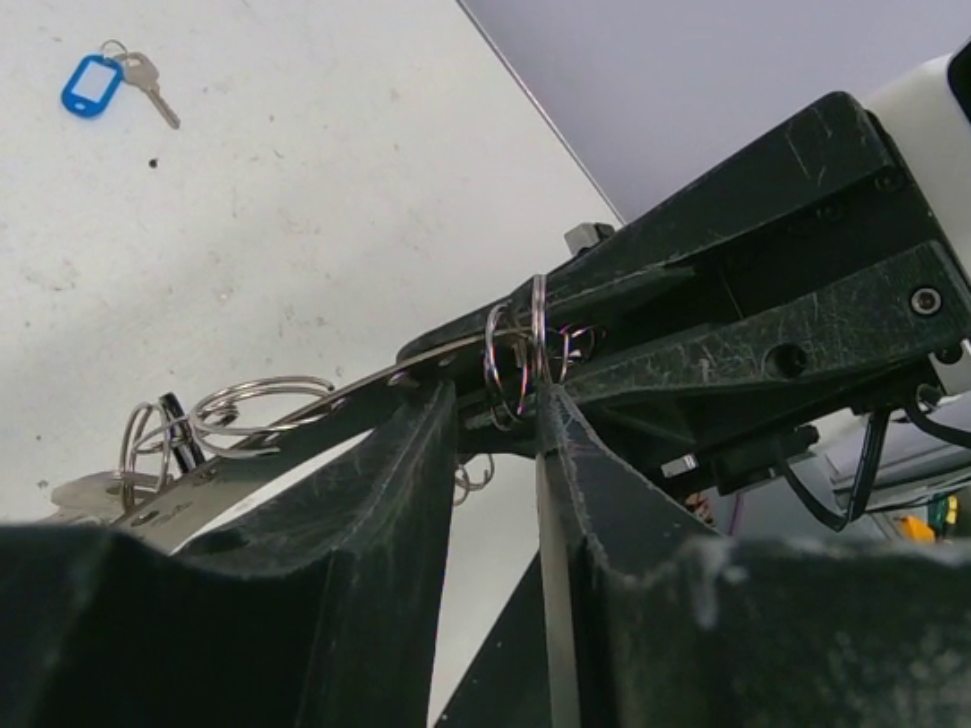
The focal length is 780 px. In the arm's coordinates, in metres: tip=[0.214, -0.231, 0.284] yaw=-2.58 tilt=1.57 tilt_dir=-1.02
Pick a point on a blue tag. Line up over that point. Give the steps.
Blue tag: pixel (90, 90)
Spot straight below the gripper: (44, 659)
Error right in the image ≈ -0.084 m (measured in the arm's xy plane; from this camera angle, the point appears right of the landing spot)
Error up in the image ≈ 0.285 m
Image right, in the arm's axes = (cos(yaw), sin(yaw)) = (cos(-2.58), sin(-2.58)) = (-0.846, -0.533)
Image up, in the arm's axes = (-sin(yaw), cos(yaw)) = (0.533, -0.846)
Move = error right × image right + error up × image up = -0.084 × (-0.846, -0.533) + 0.285 × (0.533, -0.846) = (0.223, -0.196) m
Target = tip + move = (0.214, -0.231) + (0.223, -0.196) = (0.437, -0.427) m
Length of the move = √(0.223² + (-0.196)²) = 0.297 m
Lined up already (within 0.02 m)? 0.297 ≥ 0.02, so no
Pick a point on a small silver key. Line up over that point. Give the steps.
Small silver key: pixel (142, 74)
Spot straight below the gripper: (44, 659)
Error right in the image ≈ -0.066 m (measured in the arm's xy plane; from this camera angle, the point appears right of the landing spot)
Error up in the image ≈ 0.318 m
Image right, in the arm's axes = (cos(yaw), sin(yaw)) = (cos(-2.58), sin(-2.58)) = (-0.846, -0.533)
Image up, in the arm's axes = (-sin(yaw), cos(yaw)) = (0.533, -0.846)
Move = error right × image right + error up × image up = -0.066 × (-0.846, -0.533) + 0.318 × (0.533, -0.846) = (0.225, -0.234) m
Target = tip + move = (0.214, -0.231) + (0.225, -0.234) = (0.439, -0.465) m
Length of the move = √(0.225² + (-0.234)²) = 0.325 m
Lined up already (within 0.02 m)? 0.325 ≥ 0.02, so no
